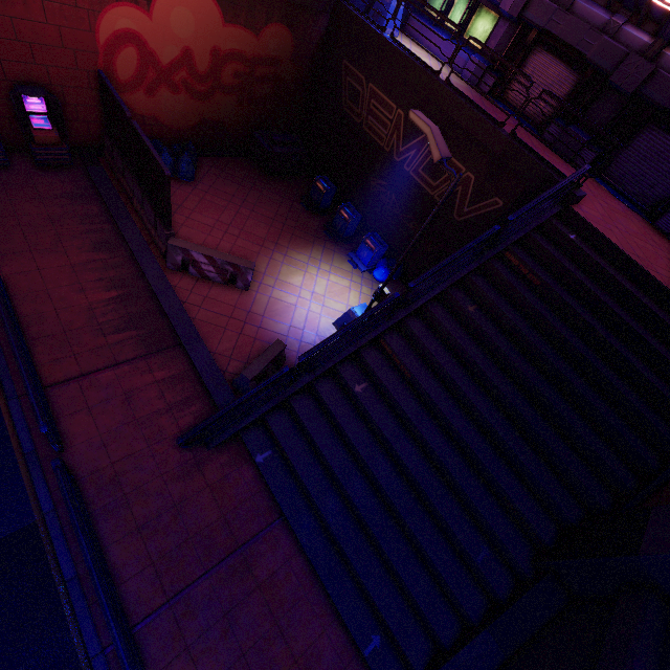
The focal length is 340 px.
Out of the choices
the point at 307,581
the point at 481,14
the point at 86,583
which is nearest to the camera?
the point at 86,583

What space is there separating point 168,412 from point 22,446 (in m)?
2.58

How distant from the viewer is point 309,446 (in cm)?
809

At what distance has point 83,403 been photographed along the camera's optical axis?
733 centimetres

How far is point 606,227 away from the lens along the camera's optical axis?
9.30 meters

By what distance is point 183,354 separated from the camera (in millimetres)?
8805

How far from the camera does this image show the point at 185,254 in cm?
986

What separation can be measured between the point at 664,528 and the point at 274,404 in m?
7.35

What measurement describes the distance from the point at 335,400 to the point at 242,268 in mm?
5001

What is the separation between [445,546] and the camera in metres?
7.15

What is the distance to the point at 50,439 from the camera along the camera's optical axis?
19.6 feet

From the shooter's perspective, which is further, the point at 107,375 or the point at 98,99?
the point at 98,99

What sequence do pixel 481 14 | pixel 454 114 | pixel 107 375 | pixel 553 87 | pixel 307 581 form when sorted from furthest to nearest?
pixel 481 14 → pixel 553 87 → pixel 454 114 → pixel 107 375 → pixel 307 581

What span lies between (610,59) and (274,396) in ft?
48.9

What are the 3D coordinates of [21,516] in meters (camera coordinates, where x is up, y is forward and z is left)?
(-3.32, 6.13, 5.74)

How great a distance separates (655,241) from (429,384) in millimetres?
8989

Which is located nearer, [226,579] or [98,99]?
[226,579]

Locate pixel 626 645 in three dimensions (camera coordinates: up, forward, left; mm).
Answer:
(-4340, 4684, -4076)

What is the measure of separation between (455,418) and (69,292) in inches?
400

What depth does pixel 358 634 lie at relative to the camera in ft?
21.8

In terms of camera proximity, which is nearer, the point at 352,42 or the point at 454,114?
the point at 454,114

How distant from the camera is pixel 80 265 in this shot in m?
9.17

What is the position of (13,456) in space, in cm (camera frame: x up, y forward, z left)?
(-239, 655, 630)
